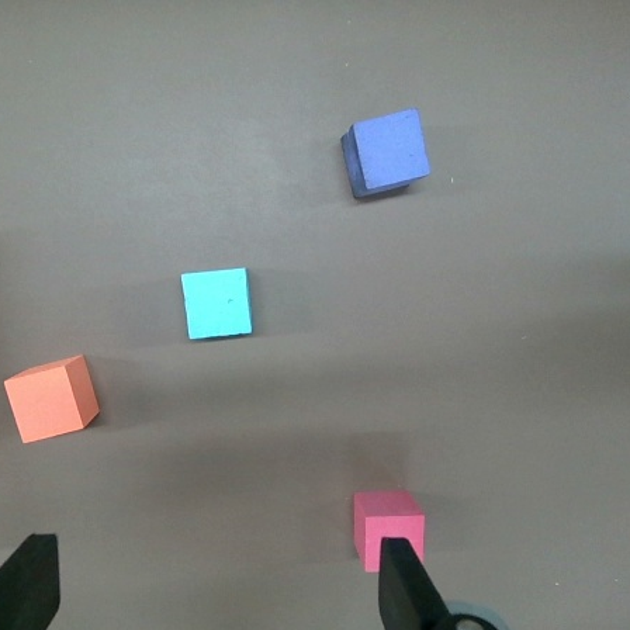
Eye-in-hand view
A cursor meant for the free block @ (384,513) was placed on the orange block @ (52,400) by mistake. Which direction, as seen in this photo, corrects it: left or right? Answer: right
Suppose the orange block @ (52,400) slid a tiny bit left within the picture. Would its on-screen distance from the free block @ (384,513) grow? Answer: yes
